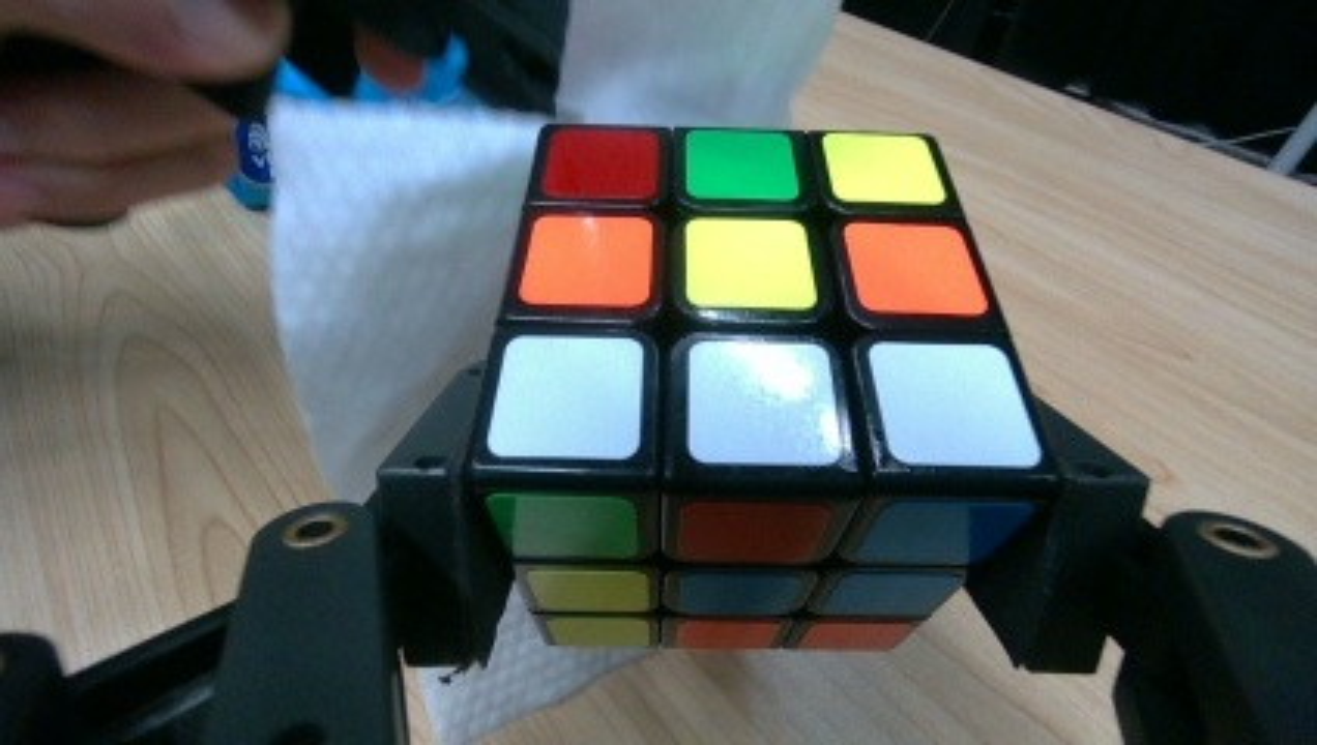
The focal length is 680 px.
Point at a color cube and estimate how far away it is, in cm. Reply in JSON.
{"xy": [762, 457], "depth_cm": 6.7}
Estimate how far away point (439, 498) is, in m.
0.067
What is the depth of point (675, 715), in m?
0.148
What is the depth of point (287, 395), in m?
0.207
